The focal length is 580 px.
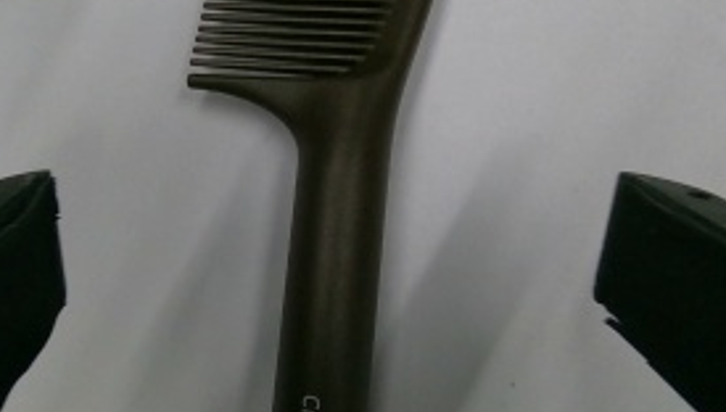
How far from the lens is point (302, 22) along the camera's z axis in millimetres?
123

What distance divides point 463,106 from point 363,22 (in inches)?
1.15

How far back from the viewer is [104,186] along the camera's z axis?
12.6 centimetres

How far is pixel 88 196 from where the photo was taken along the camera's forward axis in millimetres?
126

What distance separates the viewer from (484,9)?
132mm

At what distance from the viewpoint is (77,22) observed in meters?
0.127

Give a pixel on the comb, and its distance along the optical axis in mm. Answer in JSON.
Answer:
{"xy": [333, 141], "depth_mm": 116}

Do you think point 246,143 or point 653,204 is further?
point 246,143

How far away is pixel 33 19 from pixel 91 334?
0.247ft

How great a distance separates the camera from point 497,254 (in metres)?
0.130

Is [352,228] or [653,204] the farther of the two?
[352,228]

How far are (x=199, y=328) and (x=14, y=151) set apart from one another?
6.0 cm

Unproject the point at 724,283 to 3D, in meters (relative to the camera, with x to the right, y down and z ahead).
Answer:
(0.042, 0.009, 0.072)

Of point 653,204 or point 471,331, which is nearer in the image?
point 653,204

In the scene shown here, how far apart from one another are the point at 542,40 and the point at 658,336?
73mm

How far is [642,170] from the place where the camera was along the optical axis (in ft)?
0.436

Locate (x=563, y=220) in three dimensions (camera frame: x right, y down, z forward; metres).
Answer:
(0.043, 0.003, 0.131)

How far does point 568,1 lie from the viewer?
13.3cm
